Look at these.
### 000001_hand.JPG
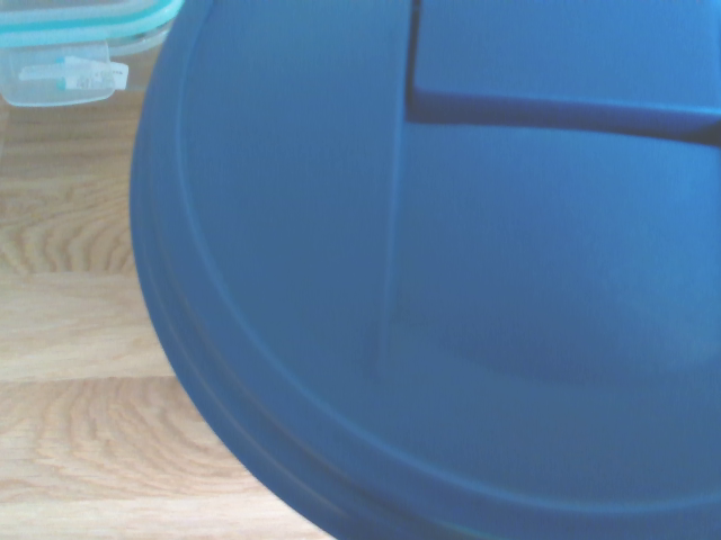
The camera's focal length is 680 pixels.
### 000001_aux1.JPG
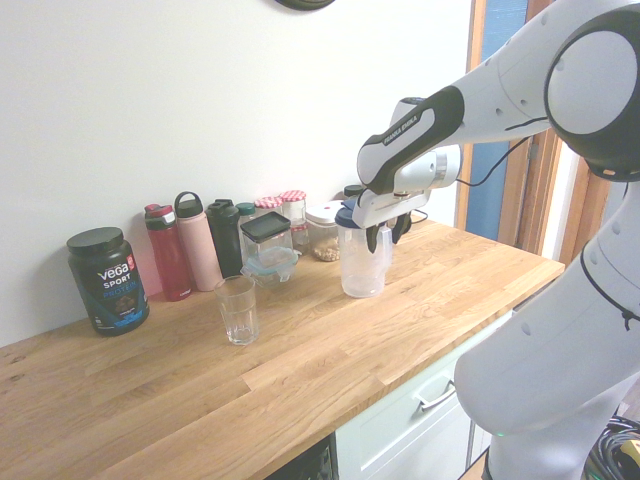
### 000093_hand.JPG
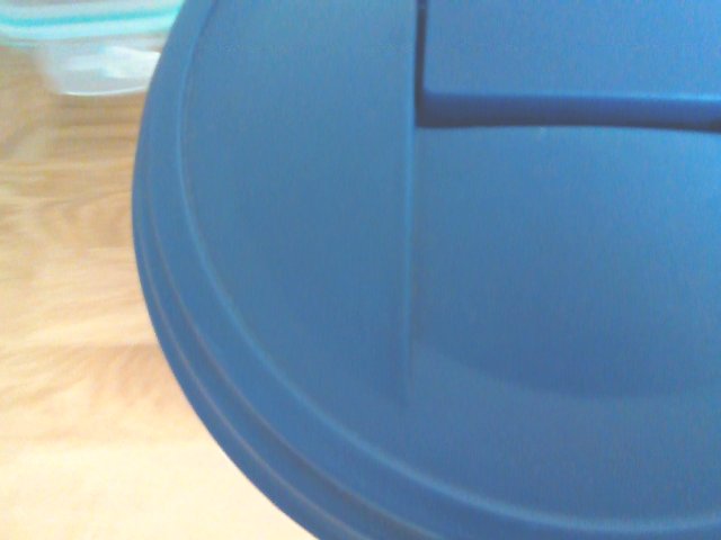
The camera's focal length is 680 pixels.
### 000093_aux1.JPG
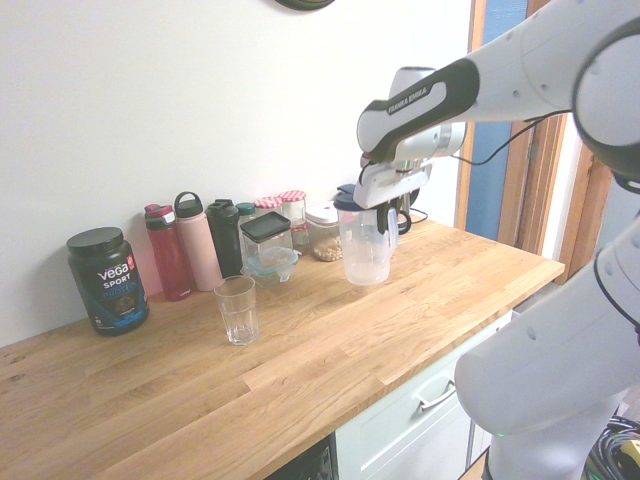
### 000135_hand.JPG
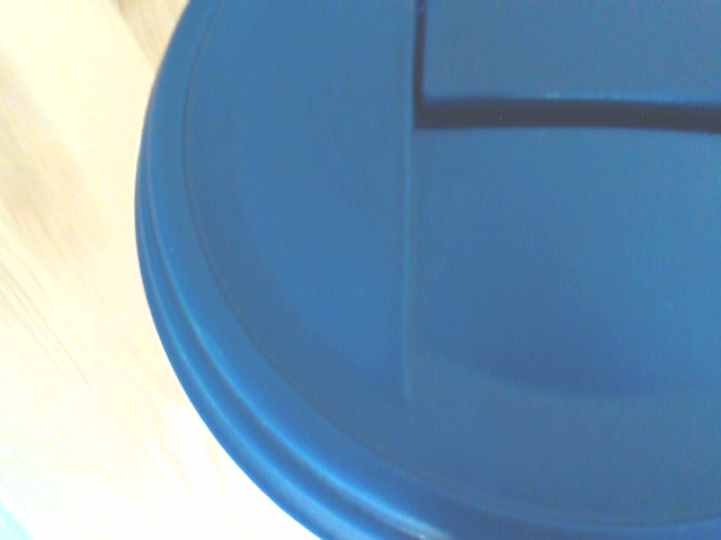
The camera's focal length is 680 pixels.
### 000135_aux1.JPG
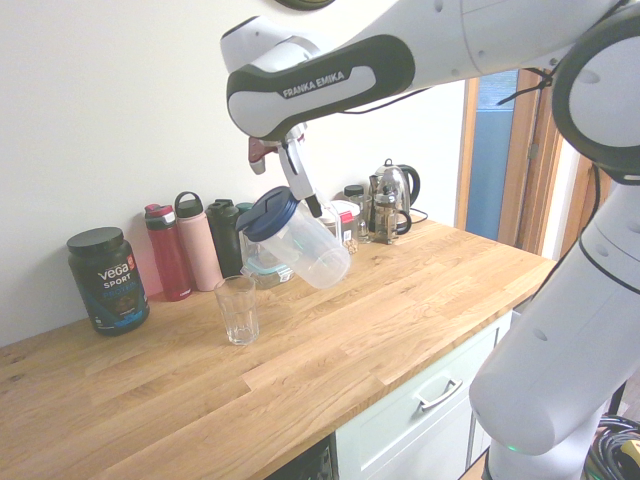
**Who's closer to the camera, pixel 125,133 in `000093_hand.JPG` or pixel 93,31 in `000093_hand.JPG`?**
For pixel 125,133 in `000093_hand.JPG` versus pixel 93,31 in `000093_hand.JPG`, closer to the camera is pixel 93,31 in `000093_hand.JPG`.

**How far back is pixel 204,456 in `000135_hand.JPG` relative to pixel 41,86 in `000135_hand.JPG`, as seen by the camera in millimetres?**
Behind pixel 41,86 in `000135_hand.JPG`, at a greater camera distance, sits pixel 204,456 in `000135_hand.JPG`, by 82 mm.

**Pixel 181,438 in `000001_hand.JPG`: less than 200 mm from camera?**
no

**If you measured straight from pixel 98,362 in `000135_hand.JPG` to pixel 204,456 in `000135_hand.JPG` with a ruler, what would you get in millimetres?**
distance from pixel 98,362 in `000135_hand.JPG` to pixel 204,456 in `000135_hand.JPG` is roughly 90 mm

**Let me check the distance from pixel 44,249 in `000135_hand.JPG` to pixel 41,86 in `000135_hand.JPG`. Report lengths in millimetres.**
A straight line from pixel 44,249 in `000135_hand.JPG` to pixel 41,86 in `000135_hand.JPG` would be 86 mm long.

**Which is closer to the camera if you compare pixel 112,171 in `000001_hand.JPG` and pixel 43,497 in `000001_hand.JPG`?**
Looking at pixel 112,171 in `000001_hand.JPG` and pixel 43,497 in `000001_hand.JPG`, what sits nearer the lens is pixel 43,497 in `000001_hand.JPG`.

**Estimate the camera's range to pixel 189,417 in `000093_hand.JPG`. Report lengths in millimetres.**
The z-distance from the camera to pixel 189,417 in `000093_hand.JPG` is 332 mm.

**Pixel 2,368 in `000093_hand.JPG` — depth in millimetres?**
Pixel 2,368 in `000093_hand.JPG` appears at a camera distance of 335 mm.

